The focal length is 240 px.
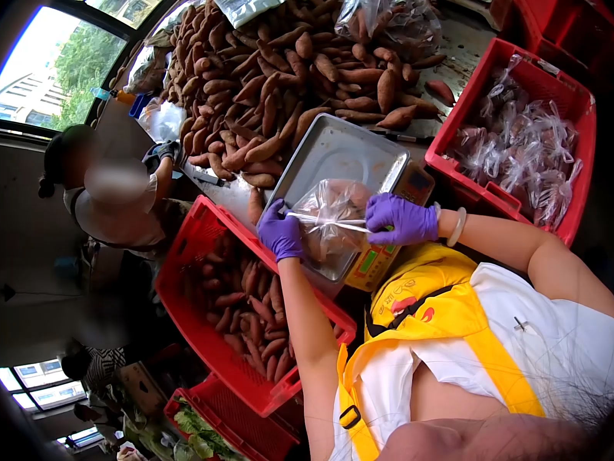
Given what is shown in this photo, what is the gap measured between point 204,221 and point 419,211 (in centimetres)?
66.9

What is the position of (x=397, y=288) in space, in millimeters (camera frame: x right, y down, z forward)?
(164, 106, 399)

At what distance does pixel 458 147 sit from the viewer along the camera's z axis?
0.50 meters

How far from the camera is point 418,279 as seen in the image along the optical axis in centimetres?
38.2

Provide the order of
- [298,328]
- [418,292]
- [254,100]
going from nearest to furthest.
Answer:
[418,292], [298,328], [254,100]

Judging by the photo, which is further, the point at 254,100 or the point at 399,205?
the point at 254,100

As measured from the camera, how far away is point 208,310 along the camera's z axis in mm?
821

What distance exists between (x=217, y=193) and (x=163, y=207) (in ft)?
1.07

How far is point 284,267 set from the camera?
45.9 cm

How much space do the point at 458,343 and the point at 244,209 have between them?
68.0cm

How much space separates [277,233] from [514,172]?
0.60 metres

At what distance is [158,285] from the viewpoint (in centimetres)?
73.5

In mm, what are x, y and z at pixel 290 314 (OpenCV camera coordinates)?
(-32, 155, 422)

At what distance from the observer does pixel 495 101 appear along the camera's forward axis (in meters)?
0.51

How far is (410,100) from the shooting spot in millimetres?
516

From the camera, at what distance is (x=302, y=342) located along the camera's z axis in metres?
0.39

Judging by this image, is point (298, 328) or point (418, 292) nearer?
point (418, 292)

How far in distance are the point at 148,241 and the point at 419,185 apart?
0.95 metres

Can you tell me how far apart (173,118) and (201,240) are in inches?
22.16

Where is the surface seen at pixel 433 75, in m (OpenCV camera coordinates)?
(0.375, -0.481, 0.530)

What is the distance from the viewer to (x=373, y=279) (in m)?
0.55

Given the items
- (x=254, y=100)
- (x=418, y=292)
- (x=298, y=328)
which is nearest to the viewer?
(x=418, y=292)
